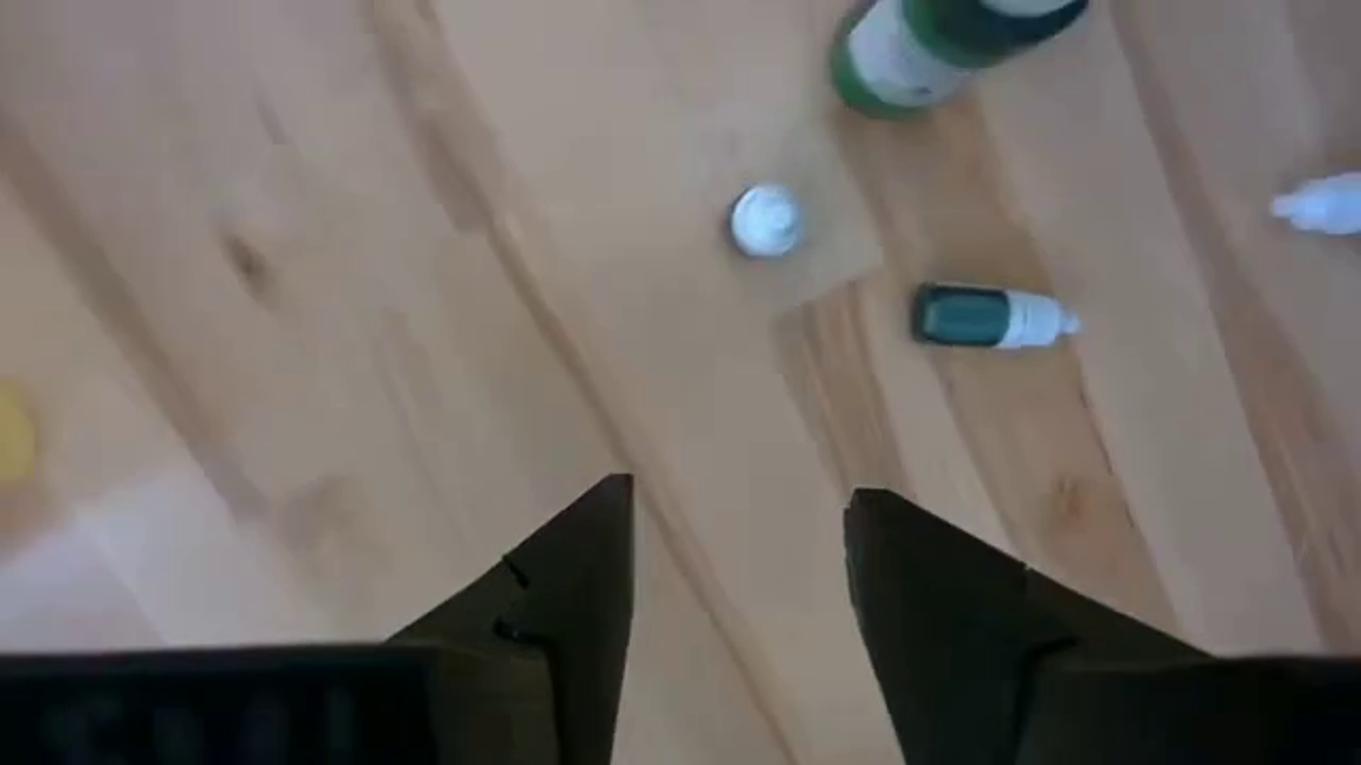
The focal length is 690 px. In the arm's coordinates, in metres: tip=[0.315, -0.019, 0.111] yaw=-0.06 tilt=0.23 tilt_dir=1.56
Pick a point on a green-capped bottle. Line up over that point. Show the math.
Green-capped bottle: at (915, 45)
Going straight down, the gripper lands at: (725, 411)
Offset right in the image ≈ 0.039 m
Offset up in the image ≈ 0.087 m
Image right, in the arm's axes = (cos(yaw), sin(yaw)) = (cos(-0.06), sin(-0.06)) = (0.998, -0.060)
Image up, in the arm's axes = (-sin(yaw), cos(yaw)) = (0.060, 0.998)
Move = offset right × image right + offset up × image up = 0.039 × (0.998, -0.060) + 0.087 × (0.060, 0.998) = (0.044, 0.084) m
New position = tip + move = (0.315, -0.019) + (0.044, 0.084) = (0.359, 0.065) m
Distance to move = √(0.044² + 0.084²) = 0.095 m
Already lined up (within 0.02 m)? 0.095 ≥ 0.02, so no
